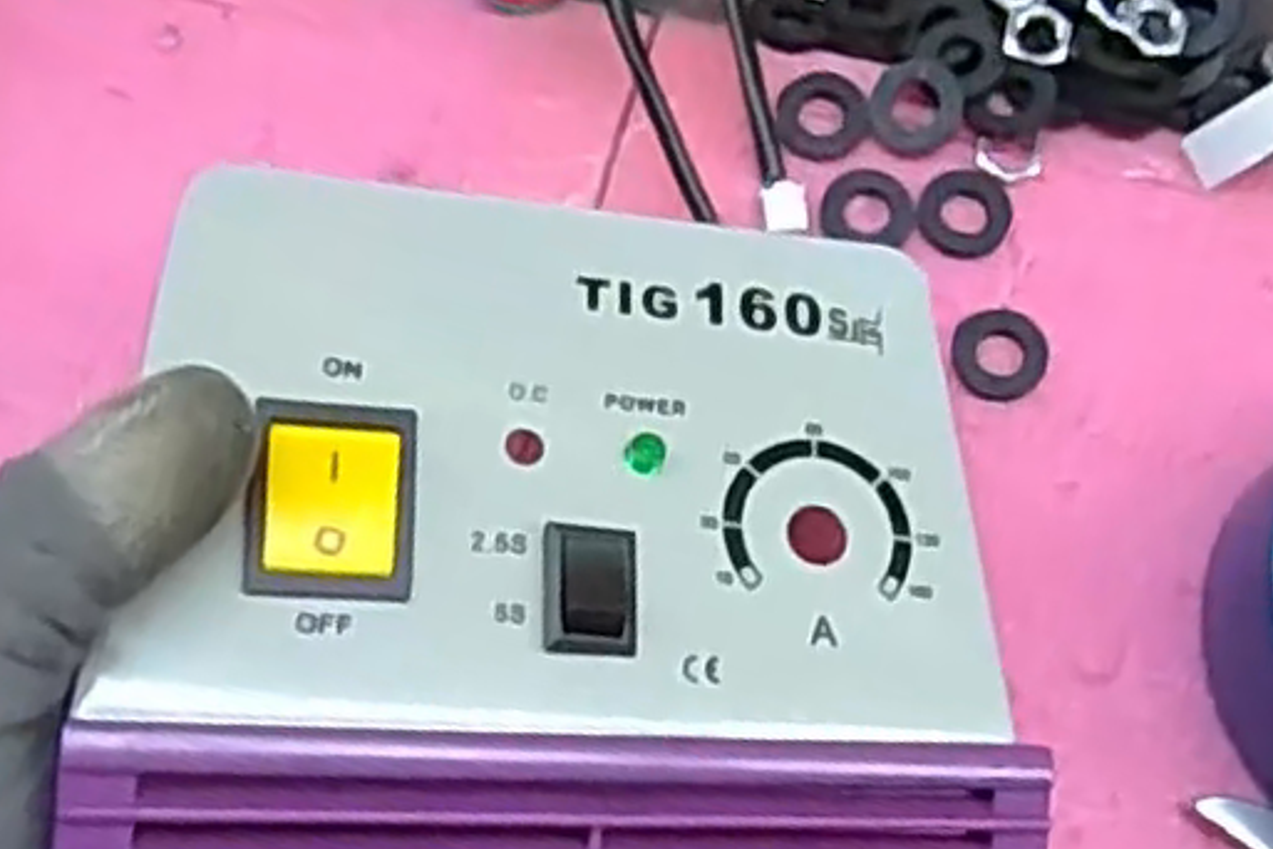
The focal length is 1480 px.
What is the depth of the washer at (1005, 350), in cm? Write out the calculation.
Edges: (948, 356), (1049, 356)
Actual size ≈ 2.1 cm
Size in the image = 1049 - 948 = 101 px
Depth = focal length × actual size / size in the image = 1480 × 2.1 / 101 = 30.8 cm
